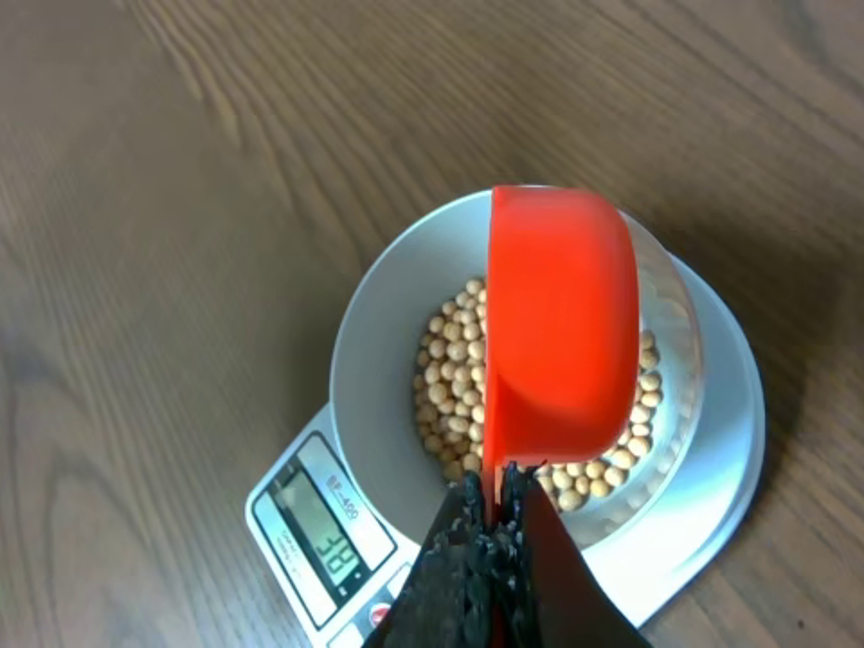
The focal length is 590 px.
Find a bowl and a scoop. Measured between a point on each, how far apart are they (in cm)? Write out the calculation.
Bowl: pixel (434, 258), depth ≈ 21.3 cm
Scoop: pixel (562, 260), depth ≈ 9.9 cm
Offset across the image ≈ 3.3 cm
Depth offset = 21.3 - 9.9 = 11.4 cm
Straight-line distance = √(offset across the image² + depth offset²) = √(3.3² + 11.4²) = 11.9 cm
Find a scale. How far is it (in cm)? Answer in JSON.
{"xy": [337, 557], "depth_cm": 25.3}
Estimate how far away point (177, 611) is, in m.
0.295
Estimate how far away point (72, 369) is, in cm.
37.4
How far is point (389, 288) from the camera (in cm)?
21.0
